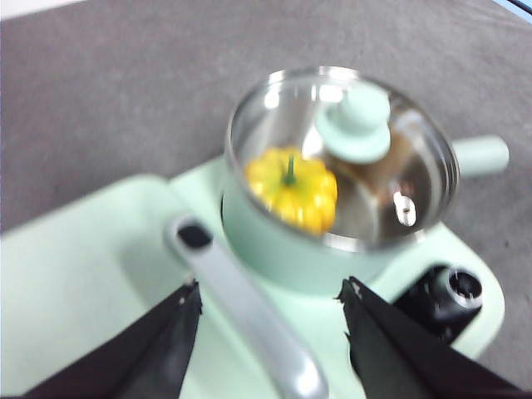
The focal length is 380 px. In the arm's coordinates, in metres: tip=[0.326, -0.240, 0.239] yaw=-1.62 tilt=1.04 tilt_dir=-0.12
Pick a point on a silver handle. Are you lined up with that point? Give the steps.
Silver handle: at (296, 374)
Going straight down, the gripper lands at: (251, 384)
Offset right in the picture ≈ 0.021 m
Offset up in the picture ≈ -0.002 m
Picture right, in the arm's axes = (cos(yaw), sin(yaw)) = (cos(-1.62), sin(-1.62)) = (-0.049, -0.999)
Picture up, in the arm's axes = (-sin(yaw), cos(yaw)) = (0.999, -0.049)
Move = offset right * picture right + offset up * picture up = 0.021 * (-0.049, -0.999) + (-0.002) * (0.999, -0.049) = (-0.003, -0.021) m
New position = tip + move = (0.326, -0.240) + (-0.003, -0.021) = (0.323, -0.261) m
Length of the move = sqrt((-0.003)^2 + (-0.021)^2) = 0.021 m
Lined up (within 0.02 m)? 0.021 >= 0.02, so no
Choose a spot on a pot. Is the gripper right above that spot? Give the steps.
Pot: at (268, 120)
Going straight down, the gripper lands at: (251, 384)
Offset right in the picture ≈ 0.005 m
Offset up in the picture ≈ 0.181 m
Picture right, in the arm's axes = (cos(yaw), sin(yaw)) = (cos(-1.62), sin(-1.62)) = (-0.049, -0.999)
Picture up, in the arm's axes = (-sin(yaw), cos(yaw)) = (0.999, -0.049)
Move = offset right * picture right + offset up * picture up = 0.005 * (-0.049, -0.999) + 0.181 * (0.999, -0.049) = (0.181, -0.014) m
New position = tip + move = (0.326, -0.240) + (0.181, -0.014) = (0.507, -0.254) m
Length of the move = sqrt(0.181^2 + (-0.014)^2) = 0.182 m
Lined up (within 0.02 m)? 0.182 >= 0.02, so no
